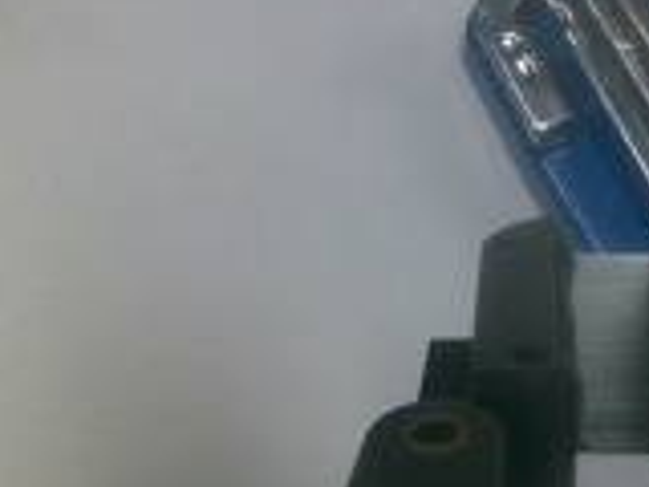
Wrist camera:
The camera sees the point at (143, 265) at a depth of 8.2 inches.
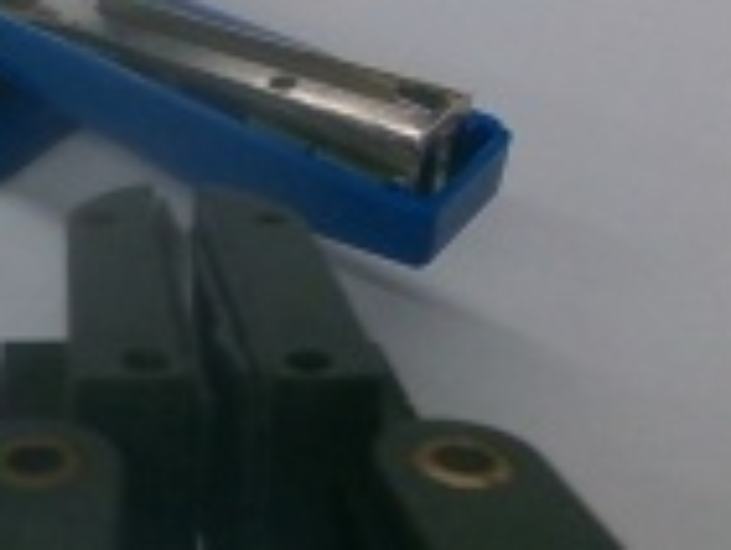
The camera sees the point at (697, 236) at a depth of 8.2 inches.
